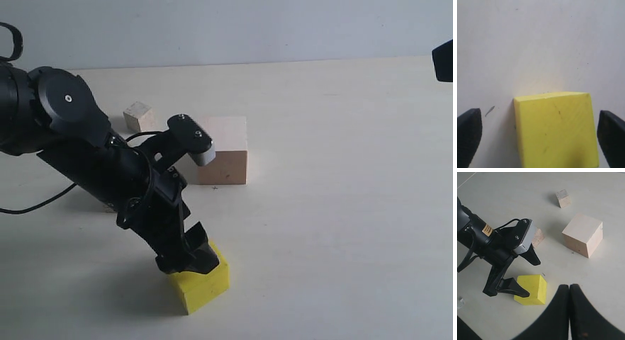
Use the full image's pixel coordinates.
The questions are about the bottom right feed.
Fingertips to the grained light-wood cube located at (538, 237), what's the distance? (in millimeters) 435
